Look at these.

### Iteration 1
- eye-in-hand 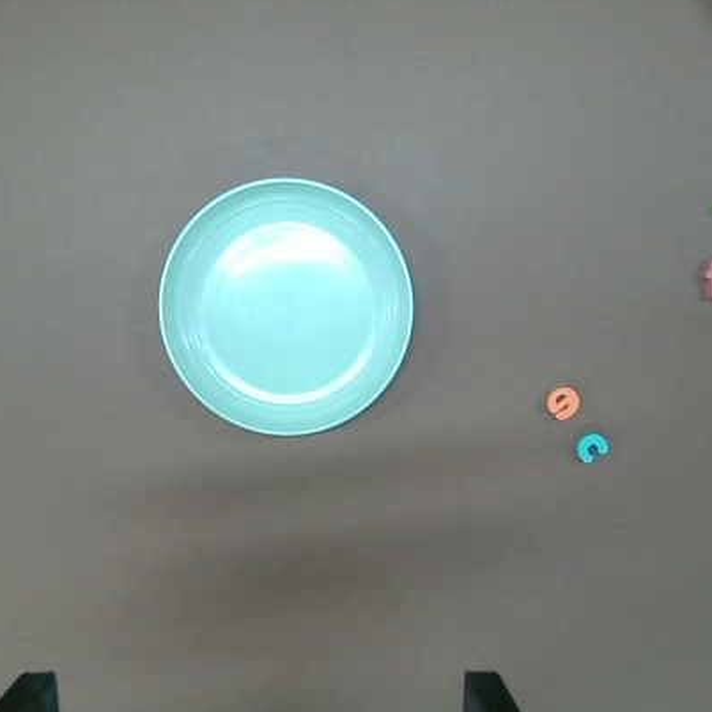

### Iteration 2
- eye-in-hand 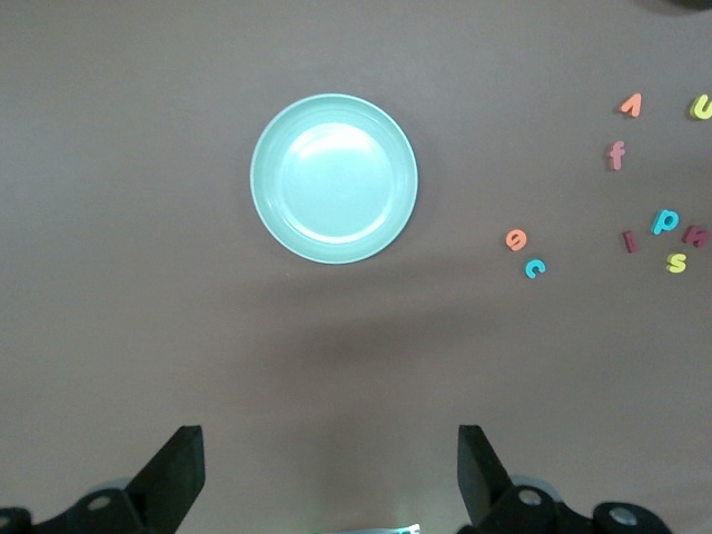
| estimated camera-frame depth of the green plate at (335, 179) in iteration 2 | 52.6 cm. |
